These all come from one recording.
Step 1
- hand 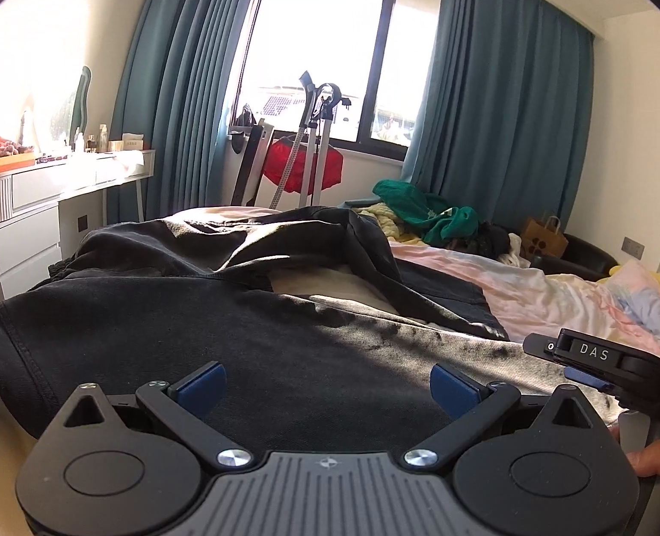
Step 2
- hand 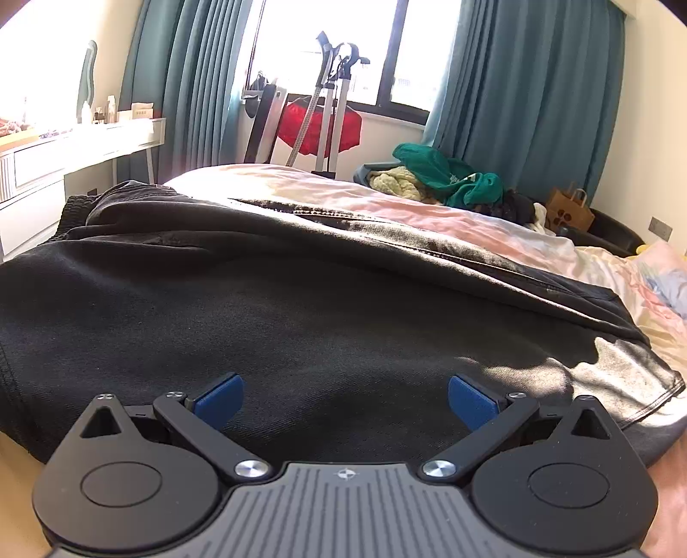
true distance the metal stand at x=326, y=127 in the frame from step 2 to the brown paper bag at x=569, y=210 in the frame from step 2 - 143 cm.
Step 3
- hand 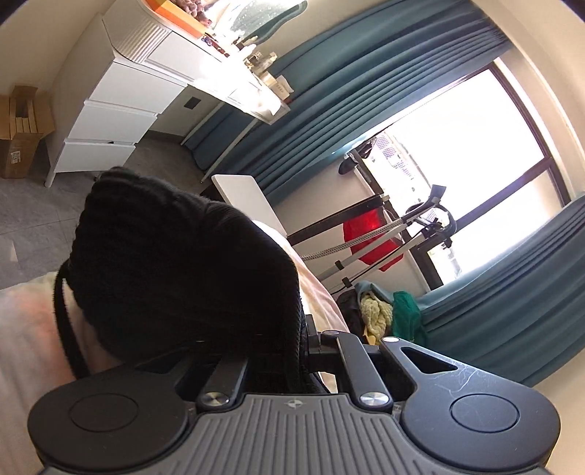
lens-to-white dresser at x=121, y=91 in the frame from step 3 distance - 67 cm.
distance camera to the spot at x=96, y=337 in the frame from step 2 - 16 cm.
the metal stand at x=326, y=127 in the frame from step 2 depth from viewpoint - 124 cm.
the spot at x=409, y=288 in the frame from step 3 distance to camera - 181 cm.
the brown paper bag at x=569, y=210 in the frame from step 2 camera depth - 151 cm.
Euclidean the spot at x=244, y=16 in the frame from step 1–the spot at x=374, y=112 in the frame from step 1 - 107 cm.
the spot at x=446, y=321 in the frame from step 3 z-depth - 160 cm.
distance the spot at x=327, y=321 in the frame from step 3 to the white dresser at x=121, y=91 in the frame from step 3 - 96 cm.
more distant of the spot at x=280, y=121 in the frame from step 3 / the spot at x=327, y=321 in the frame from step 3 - The spot at x=280, y=121 in the frame from step 3.
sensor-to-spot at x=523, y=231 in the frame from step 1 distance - 174 cm.
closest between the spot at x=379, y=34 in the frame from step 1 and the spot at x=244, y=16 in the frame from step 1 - The spot at x=244, y=16 in the frame from step 1.
